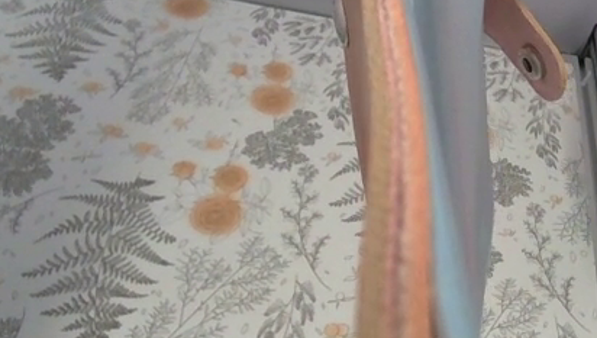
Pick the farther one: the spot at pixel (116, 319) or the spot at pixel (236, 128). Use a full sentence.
Of the spot at pixel (116, 319) and the spot at pixel (236, 128), the one with the larger depth is the spot at pixel (236, 128).
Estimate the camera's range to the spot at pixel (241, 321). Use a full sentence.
The distance between the camera and the spot at pixel (241, 321) comes out to 18.1 in.
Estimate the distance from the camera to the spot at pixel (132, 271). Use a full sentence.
The range from the camera to the spot at pixel (132, 271) is 19.3 in.
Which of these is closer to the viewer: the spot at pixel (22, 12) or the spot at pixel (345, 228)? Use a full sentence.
When the spot at pixel (22, 12) and the spot at pixel (345, 228) are compared by distance to the camera, the closer is the spot at pixel (345, 228).
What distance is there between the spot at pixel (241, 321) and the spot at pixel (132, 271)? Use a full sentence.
The vector from the spot at pixel (241, 321) to the spot at pixel (132, 271) has a length of 3.6 in.
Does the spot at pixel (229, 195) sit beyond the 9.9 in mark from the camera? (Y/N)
Y
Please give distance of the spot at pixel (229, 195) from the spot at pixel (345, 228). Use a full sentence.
The distance from the spot at pixel (229, 195) to the spot at pixel (345, 228) is 3.9 in.
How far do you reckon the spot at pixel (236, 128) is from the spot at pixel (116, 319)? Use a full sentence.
The spot at pixel (236, 128) and the spot at pixel (116, 319) sit about 8.1 in from each other.
